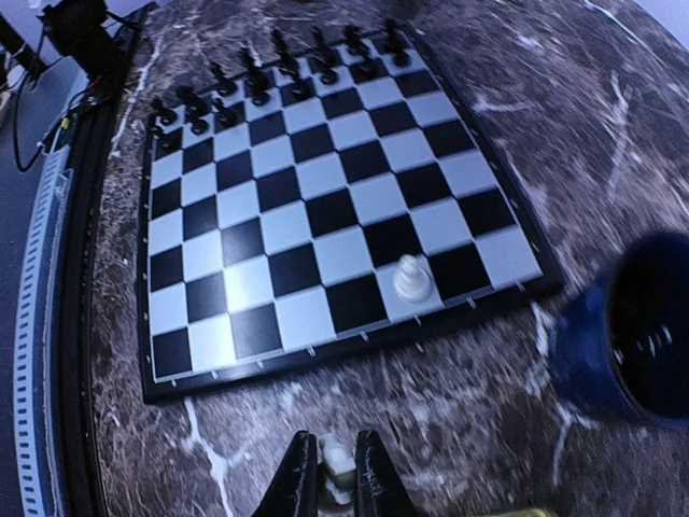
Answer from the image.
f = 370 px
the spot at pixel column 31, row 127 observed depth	17.3 inches
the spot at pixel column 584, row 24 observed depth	11.5 inches
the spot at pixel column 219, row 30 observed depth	15.7 inches
